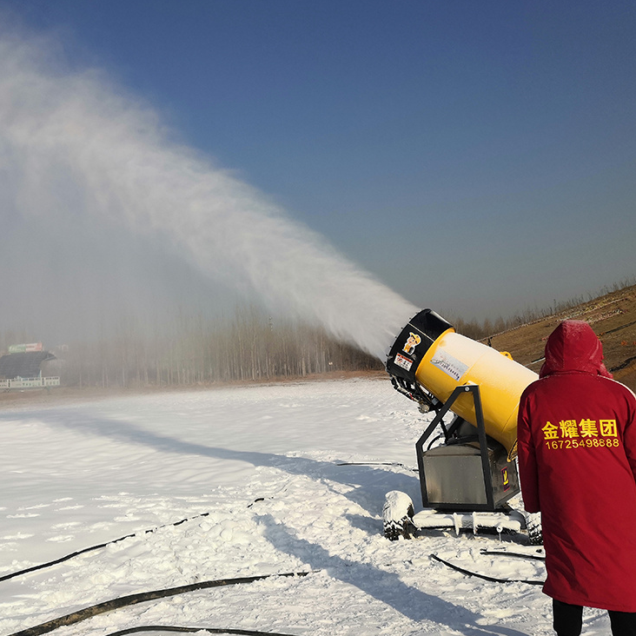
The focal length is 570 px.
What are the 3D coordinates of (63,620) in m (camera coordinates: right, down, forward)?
(-2.06, 2.46, 4.58)

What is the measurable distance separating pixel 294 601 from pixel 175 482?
534 centimetres

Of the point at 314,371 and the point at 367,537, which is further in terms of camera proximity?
the point at 314,371

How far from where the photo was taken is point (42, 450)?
13.9 meters

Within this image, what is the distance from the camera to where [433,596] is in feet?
16.0

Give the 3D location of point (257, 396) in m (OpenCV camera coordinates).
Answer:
(-3.26, 4.25, 30.49)

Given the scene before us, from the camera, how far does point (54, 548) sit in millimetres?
6389

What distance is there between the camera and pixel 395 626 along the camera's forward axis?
430 centimetres

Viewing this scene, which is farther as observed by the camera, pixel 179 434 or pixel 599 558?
pixel 179 434

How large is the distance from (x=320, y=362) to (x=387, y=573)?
48644mm

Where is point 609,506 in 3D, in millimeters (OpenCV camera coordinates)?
(1490, 967, 2888)

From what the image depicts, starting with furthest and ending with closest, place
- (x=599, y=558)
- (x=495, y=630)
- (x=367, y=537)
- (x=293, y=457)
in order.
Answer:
(x=293, y=457)
(x=367, y=537)
(x=495, y=630)
(x=599, y=558)

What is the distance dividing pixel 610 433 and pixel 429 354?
3.84m

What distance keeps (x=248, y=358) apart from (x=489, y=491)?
177 feet

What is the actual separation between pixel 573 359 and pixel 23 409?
3168cm

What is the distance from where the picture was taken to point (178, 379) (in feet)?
194

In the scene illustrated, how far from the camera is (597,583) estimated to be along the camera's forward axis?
285 cm

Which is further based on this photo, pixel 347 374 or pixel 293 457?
pixel 347 374

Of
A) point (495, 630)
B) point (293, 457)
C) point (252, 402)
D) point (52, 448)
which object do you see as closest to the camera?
point (495, 630)

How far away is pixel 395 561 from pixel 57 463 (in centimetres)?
891

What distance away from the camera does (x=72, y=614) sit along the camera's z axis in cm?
465

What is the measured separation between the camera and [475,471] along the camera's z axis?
6296 millimetres

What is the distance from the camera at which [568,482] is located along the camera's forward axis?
2.97m
